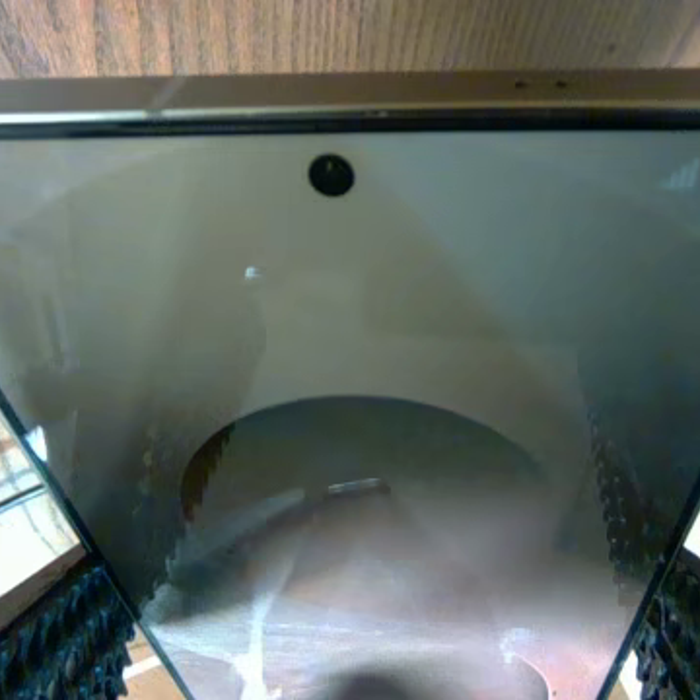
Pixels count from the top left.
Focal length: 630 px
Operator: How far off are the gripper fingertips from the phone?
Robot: 5.2 centimeters
